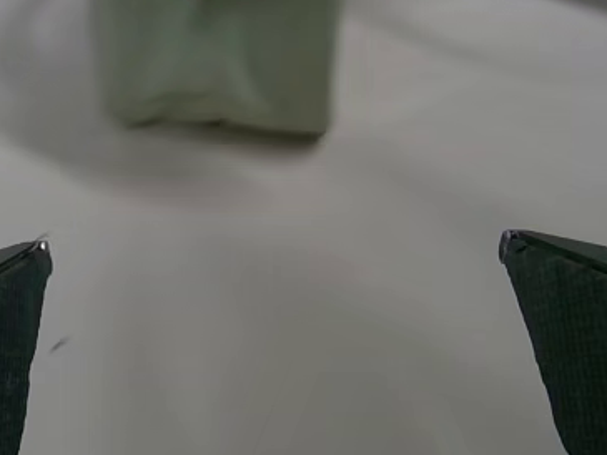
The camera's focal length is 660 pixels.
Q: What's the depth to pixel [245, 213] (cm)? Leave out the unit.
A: 22.9
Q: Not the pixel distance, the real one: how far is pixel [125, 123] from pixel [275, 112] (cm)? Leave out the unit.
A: 6.3
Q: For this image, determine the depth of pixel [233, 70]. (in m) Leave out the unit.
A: 0.244
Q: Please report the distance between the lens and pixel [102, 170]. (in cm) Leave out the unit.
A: 24.2
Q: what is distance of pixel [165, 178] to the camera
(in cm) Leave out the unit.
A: 24.1
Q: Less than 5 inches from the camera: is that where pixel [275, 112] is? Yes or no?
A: No
